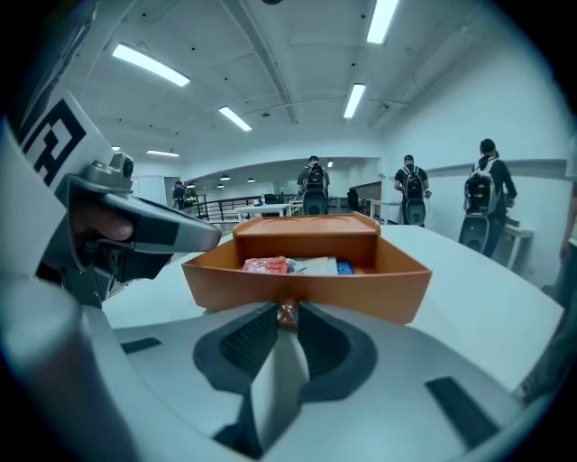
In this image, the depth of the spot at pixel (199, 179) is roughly 198.6 inches.
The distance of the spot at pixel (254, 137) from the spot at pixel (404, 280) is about 209.0 inches.
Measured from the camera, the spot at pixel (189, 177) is 188.8 inches away.
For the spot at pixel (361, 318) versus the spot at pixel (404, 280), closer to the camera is the spot at pixel (361, 318).
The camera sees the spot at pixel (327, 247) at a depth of 7.4 inches.
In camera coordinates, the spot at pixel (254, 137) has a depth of 157.7 inches.
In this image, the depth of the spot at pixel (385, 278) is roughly 3.8 inches.
